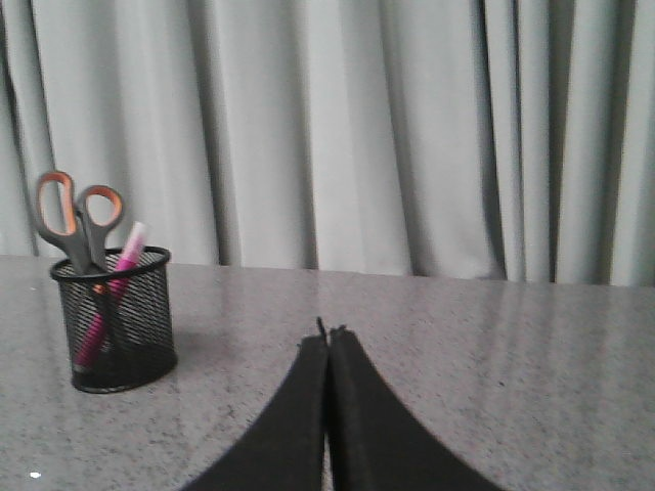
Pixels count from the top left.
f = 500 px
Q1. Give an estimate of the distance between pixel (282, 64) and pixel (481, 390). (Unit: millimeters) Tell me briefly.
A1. Somewhere around 489 millimeters.

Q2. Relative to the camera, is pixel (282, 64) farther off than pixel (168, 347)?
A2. Yep

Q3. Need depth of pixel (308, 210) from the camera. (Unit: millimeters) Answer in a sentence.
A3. It's roughly 715 millimeters from the lens.

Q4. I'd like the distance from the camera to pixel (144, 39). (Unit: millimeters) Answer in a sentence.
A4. That's 682 millimeters.

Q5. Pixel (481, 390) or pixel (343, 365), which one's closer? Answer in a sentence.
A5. Pixel (343, 365) is the nearer one.

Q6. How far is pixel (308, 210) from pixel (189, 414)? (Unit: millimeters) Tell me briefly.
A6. approx 404 millimeters

